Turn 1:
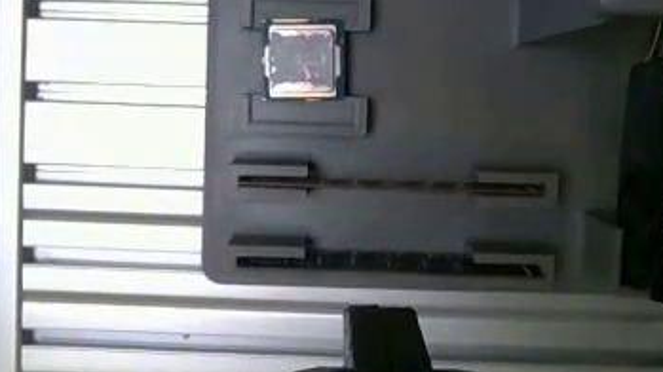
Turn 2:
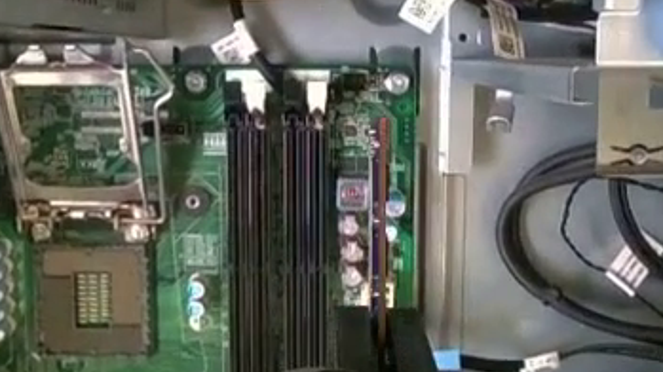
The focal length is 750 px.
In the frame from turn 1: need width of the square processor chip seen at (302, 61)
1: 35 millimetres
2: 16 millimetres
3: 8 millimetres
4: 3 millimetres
1: 35 millimetres
